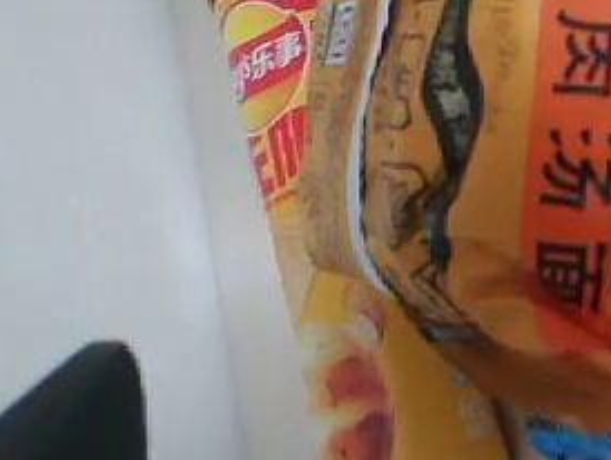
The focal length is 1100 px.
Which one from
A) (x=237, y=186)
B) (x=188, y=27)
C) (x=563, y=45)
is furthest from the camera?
(x=188, y=27)

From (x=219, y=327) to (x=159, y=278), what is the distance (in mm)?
67

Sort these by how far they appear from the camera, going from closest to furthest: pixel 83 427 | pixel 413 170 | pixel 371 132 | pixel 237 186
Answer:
pixel 83 427, pixel 413 170, pixel 371 132, pixel 237 186

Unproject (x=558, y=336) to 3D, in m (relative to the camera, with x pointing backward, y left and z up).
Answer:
(-0.150, -0.035, -0.015)

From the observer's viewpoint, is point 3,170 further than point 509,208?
Yes

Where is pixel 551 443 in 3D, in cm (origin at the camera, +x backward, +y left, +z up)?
(-25.0, -5.6, -4.8)

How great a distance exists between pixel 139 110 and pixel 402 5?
0.798m

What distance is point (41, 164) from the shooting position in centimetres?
94.3

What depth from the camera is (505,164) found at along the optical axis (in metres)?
0.151

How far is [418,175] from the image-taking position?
0.169 meters

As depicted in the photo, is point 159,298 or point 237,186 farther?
point 159,298

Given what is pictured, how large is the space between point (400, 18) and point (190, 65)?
758 millimetres

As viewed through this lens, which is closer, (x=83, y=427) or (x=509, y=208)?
(x=83, y=427)

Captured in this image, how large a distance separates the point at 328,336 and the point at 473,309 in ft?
0.754

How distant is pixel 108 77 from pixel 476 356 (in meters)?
0.830

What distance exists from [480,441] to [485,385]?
0.692ft

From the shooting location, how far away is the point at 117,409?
113 millimetres

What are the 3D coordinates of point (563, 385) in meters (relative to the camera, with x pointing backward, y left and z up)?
(-0.152, -0.036, -0.022)

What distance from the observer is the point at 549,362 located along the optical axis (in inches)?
5.95

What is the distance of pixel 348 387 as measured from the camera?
380mm

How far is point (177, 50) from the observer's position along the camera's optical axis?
97.2cm

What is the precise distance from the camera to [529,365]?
0.156 meters

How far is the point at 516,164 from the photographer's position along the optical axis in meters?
0.150
